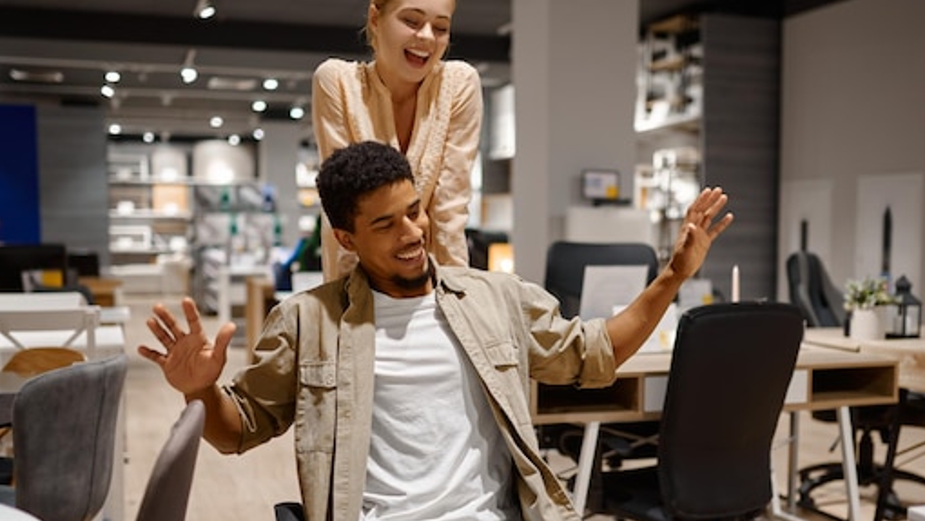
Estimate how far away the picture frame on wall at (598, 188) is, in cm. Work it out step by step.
Edge pixels: (581, 186), (621, 186)
Actual span: about 27.1 cm
Span in pixels = 621 - 581 = 40 px
Focal length: about 1050 px
Distance = focal length * actual span / span in pixels = 1050 * 27.1 / 40 = 711.4 cm
